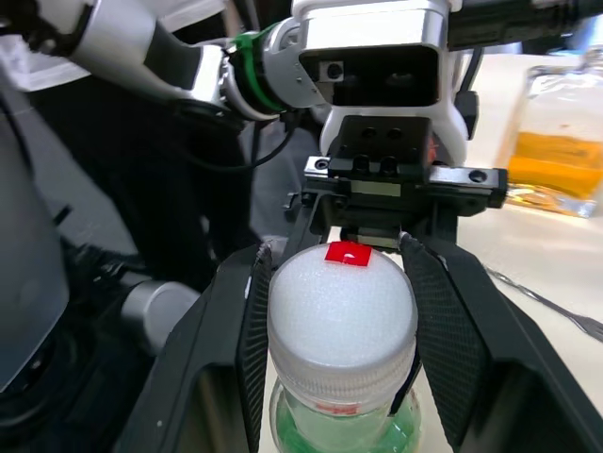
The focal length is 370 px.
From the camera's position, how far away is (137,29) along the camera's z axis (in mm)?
262

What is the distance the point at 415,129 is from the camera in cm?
13.6

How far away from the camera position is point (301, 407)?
0.10 metres

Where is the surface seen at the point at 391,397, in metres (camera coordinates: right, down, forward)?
(0.023, 0.046, 0.096)

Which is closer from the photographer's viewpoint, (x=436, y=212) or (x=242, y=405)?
(x=242, y=405)

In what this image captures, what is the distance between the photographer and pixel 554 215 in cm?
34.1

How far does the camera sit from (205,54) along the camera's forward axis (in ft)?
0.96

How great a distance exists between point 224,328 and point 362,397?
0.04 m

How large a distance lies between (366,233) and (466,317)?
95 mm

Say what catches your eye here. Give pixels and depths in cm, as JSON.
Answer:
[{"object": "cap", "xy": [341, 302], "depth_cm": 8.6}]

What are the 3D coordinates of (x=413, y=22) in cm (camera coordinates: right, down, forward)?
(2.8, -5.1, 9.3)

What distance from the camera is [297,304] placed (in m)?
0.09

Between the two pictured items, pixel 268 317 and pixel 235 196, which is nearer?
pixel 268 317

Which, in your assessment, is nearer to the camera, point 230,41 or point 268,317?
point 268,317

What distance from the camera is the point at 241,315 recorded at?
0.07 metres

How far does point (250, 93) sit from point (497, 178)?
193 millimetres

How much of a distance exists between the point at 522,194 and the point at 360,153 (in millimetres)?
276

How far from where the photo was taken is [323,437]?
10.9 centimetres
